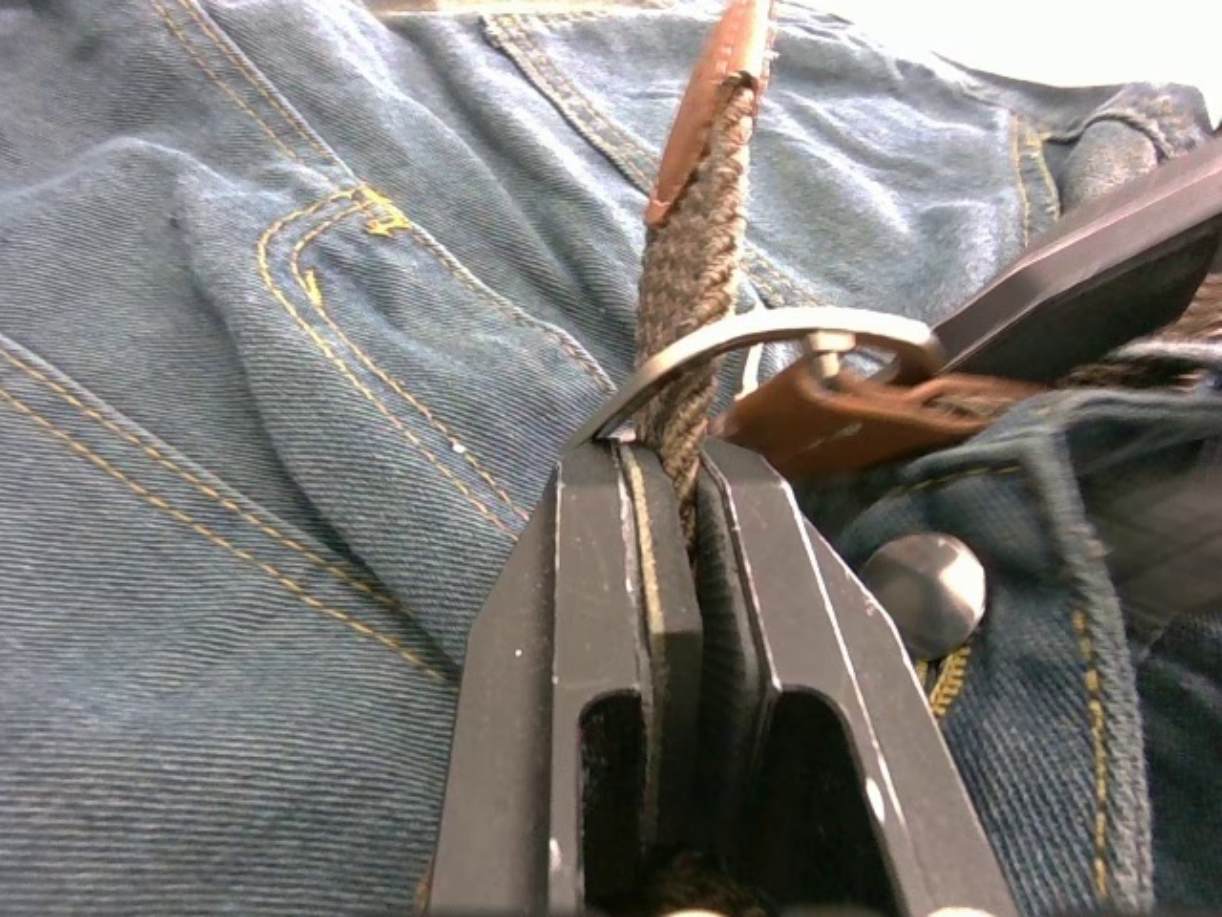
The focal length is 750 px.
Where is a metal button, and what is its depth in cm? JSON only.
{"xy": [921, 591], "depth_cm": 9.1}
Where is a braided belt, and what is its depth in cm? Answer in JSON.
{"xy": [678, 304], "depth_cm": 8.3}
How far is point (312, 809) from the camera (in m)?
0.096
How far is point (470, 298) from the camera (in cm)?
16.1
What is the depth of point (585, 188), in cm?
19.2
